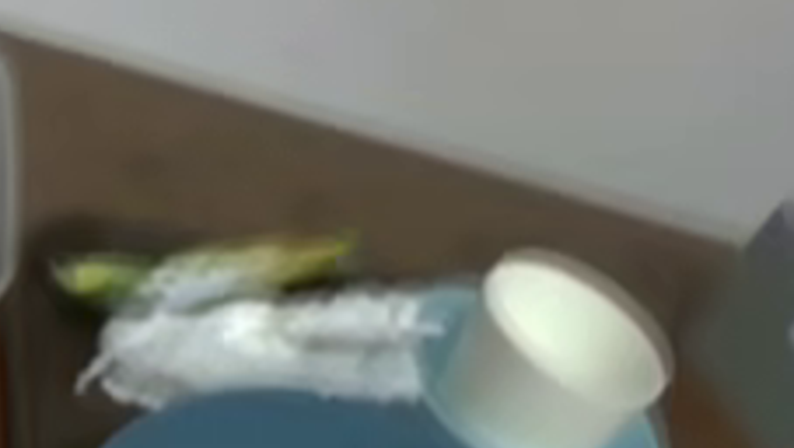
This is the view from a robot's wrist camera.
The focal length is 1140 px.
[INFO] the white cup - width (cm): 6.4
